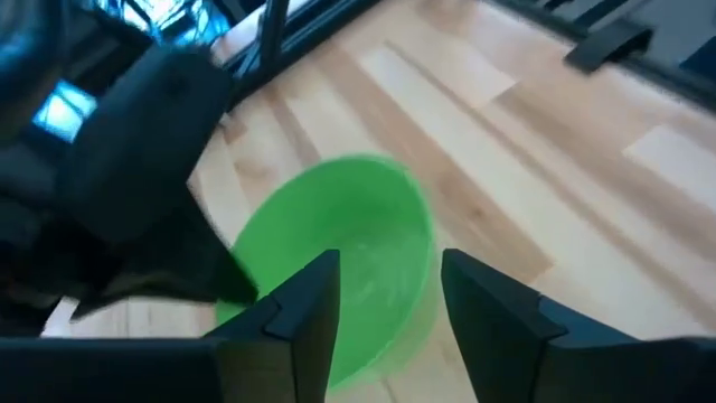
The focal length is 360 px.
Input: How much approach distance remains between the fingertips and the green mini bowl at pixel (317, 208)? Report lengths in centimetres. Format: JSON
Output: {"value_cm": 9.2}
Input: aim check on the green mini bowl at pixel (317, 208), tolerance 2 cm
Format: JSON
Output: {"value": false}
